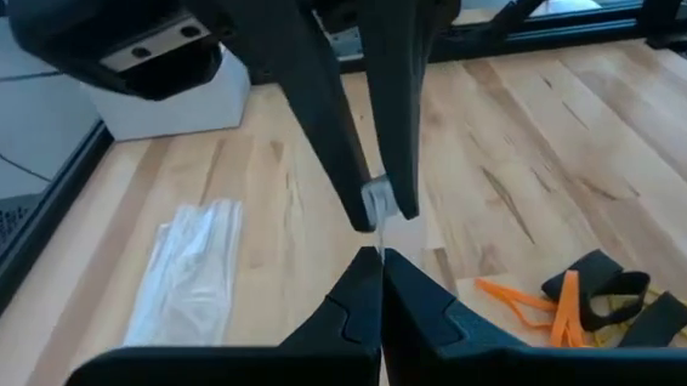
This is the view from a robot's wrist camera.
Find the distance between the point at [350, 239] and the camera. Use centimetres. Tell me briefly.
The range from the camera to the point at [350, 239] is 33.2 cm.
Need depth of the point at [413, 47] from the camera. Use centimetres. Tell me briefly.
From the lens, the point at [413, 47] is about 10.2 cm away.
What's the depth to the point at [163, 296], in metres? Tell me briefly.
From where the picture was taken, the point at [163, 296] is about 0.305 m away.
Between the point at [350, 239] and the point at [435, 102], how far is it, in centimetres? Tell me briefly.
The estimated distance from the point at [350, 239] to the point at [435, 102] is 23.1 cm.
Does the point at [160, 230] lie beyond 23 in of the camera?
No
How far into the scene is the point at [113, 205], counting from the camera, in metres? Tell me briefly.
In camera coordinates, the point at [113, 205] has a depth of 0.399 m.
